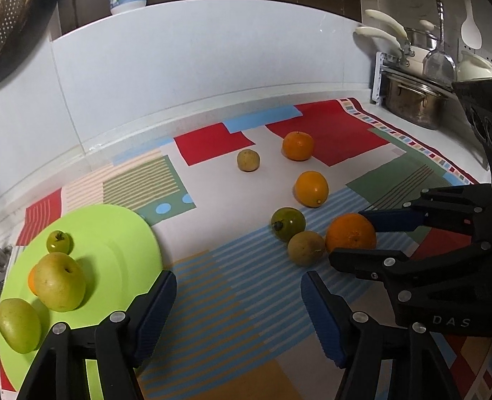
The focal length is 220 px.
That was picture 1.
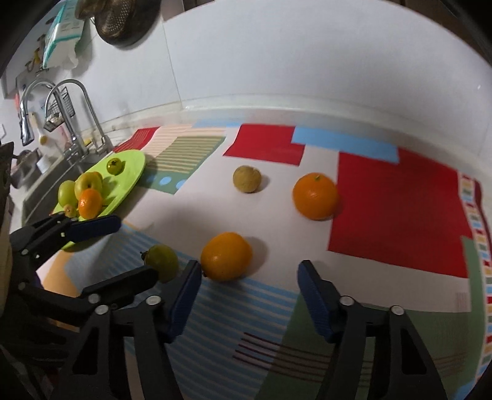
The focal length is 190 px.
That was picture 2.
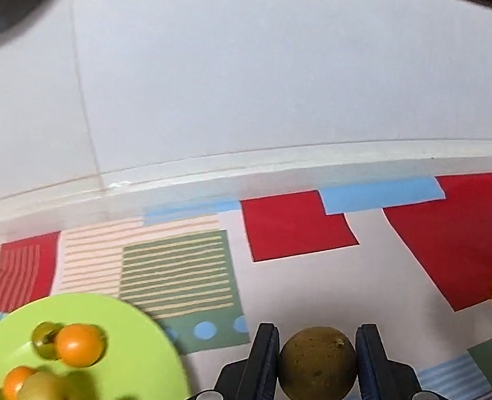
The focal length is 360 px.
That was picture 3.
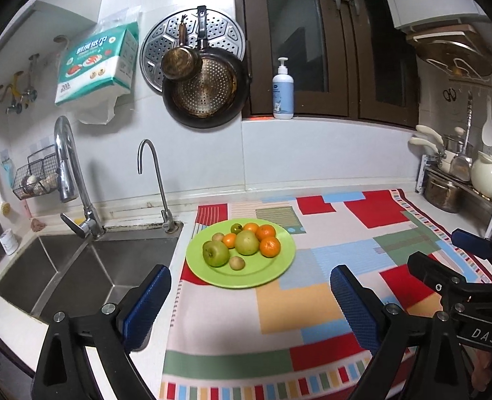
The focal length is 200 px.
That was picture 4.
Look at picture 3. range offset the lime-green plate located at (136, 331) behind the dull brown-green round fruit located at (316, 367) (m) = 0.146
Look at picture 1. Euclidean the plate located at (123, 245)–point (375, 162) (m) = 0.330
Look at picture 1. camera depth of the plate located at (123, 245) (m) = 0.171
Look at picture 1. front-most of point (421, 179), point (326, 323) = point (326, 323)
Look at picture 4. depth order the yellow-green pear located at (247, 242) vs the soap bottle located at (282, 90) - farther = soap bottle
